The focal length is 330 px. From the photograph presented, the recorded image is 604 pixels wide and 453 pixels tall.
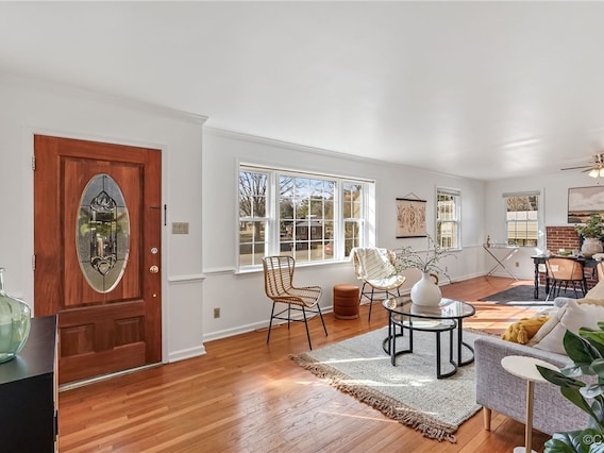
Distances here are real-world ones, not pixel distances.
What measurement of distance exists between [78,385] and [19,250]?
1.14m

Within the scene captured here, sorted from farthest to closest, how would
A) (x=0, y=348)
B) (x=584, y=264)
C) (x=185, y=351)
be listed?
(x=584, y=264) → (x=185, y=351) → (x=0, y=348)

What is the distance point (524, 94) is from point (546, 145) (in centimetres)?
223

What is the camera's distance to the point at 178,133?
3155 mm

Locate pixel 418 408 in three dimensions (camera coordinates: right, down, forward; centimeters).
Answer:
(81, 127, 227)

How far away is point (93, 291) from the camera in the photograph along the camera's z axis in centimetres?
278

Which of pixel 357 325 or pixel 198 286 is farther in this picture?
pixel 357 325

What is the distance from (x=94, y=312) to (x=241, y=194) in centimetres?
197

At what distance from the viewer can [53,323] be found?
1.69 meters

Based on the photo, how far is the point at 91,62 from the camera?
2151mm

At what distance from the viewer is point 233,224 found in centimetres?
387

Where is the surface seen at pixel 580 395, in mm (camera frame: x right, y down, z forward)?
(852, 516, 990)

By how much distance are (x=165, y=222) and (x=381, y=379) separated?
236cm

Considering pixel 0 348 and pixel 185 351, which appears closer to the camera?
pixel 0 348

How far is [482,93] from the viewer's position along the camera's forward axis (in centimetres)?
256

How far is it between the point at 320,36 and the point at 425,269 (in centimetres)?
227

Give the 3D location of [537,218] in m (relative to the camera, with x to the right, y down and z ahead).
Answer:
(5.17, -0.18, 7.11)

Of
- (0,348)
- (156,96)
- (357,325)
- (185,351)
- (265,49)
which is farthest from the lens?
(357,325)

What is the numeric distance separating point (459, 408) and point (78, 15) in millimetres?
3251

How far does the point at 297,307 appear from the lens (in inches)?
171

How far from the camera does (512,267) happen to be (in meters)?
7.50

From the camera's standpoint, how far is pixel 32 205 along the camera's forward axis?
2.50 meters
